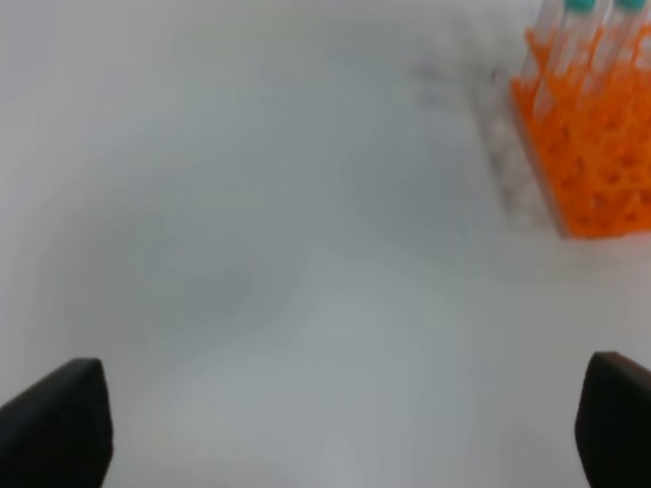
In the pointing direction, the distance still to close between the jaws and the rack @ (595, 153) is 0.314m.
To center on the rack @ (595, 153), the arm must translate right.
